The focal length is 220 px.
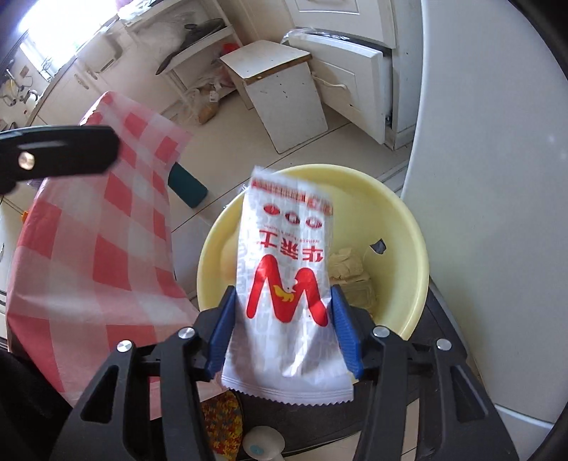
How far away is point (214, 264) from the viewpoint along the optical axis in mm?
226

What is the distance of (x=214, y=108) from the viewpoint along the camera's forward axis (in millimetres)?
819

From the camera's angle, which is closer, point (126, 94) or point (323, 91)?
point (323, 91)

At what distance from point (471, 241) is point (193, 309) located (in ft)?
1.11

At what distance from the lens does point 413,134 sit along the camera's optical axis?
0.43 metres

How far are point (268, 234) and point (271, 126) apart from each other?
0.49 metres

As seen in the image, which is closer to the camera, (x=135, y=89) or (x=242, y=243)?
(x=242, y=243)

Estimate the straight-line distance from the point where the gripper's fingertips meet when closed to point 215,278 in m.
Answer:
0.12

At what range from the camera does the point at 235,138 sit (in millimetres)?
702

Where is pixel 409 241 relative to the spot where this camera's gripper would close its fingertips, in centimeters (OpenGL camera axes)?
(10.8, 3.3, -3.8)

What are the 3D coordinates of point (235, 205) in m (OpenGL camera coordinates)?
(-0.053, 0.036, -0.233)

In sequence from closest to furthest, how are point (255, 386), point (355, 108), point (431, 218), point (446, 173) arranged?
point (255, 386) < point (446, 173) < point (431, 218) < point (355, 108)

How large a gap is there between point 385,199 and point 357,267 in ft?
0.55

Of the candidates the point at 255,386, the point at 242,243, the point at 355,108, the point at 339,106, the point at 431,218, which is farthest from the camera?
the point at 339,106

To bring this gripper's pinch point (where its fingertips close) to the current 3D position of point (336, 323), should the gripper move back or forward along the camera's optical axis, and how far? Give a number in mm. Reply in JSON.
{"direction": "back", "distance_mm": 33}

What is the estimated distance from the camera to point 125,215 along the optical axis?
0.24 metres

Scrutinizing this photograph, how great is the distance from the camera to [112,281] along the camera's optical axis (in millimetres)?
172

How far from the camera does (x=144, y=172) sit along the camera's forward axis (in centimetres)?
33.3

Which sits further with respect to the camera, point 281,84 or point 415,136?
point 281,84

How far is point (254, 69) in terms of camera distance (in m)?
0.39

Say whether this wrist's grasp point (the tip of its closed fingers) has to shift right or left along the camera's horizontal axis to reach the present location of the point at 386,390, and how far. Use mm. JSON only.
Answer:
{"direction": "right", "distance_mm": 28}

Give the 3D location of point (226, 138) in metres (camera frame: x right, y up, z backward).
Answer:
(-0.212, 0.365, -0.722)

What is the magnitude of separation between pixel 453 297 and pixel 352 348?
0.27m

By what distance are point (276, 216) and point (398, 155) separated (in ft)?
1.68

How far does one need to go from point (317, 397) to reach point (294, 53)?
23.70 inches

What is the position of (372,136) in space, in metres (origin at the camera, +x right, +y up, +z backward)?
(0.199, 0.226, -0.423)

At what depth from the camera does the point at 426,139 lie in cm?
14.7
